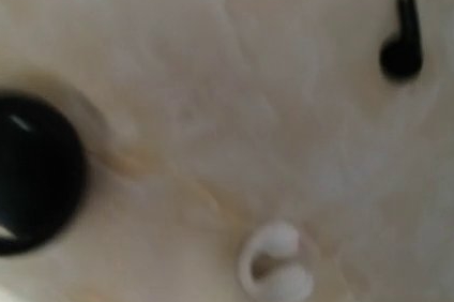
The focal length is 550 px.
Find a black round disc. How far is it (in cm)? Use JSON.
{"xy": [4, 161], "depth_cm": 15.1}
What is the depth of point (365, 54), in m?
0.185
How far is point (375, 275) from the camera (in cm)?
18.7
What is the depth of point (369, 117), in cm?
18.6
